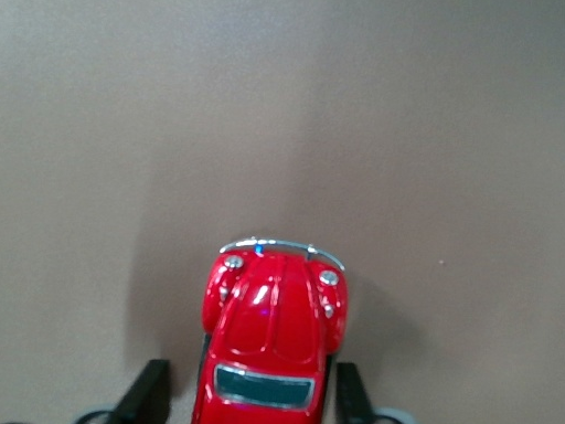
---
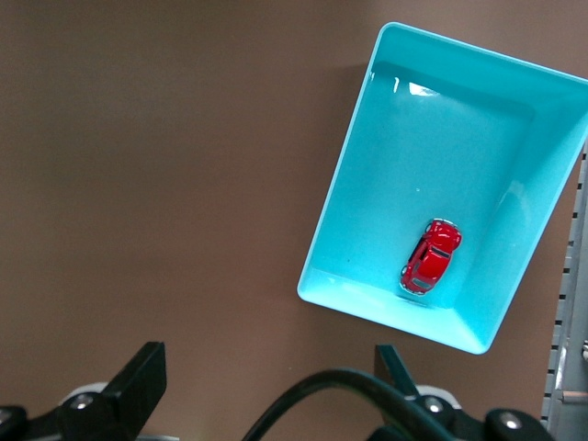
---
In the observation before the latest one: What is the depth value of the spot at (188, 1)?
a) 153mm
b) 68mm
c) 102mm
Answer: a) 153mm
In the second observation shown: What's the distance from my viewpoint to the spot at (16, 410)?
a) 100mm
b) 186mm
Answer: a) 100mm
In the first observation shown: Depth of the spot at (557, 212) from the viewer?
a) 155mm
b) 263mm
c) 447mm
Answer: a) 155mm
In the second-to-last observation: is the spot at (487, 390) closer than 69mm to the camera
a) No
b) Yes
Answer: a) No
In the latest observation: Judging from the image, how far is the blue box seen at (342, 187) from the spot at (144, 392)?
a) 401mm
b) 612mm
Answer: a) 401mm
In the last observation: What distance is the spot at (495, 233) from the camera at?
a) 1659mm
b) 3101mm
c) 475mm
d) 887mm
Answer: c) 475mm
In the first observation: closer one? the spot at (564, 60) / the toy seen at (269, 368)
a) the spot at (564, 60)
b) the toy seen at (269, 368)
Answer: b) the toy seen at (269, 368)
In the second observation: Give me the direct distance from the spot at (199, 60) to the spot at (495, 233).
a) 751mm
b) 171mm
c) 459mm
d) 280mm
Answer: c) 459mm
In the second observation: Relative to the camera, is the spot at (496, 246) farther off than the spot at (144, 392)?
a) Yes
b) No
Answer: a) Yes
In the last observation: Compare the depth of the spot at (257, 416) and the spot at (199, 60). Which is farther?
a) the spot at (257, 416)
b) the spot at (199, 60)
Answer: a) the spot at (257, 416)
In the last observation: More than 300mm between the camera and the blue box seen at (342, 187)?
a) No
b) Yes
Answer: b) Yes
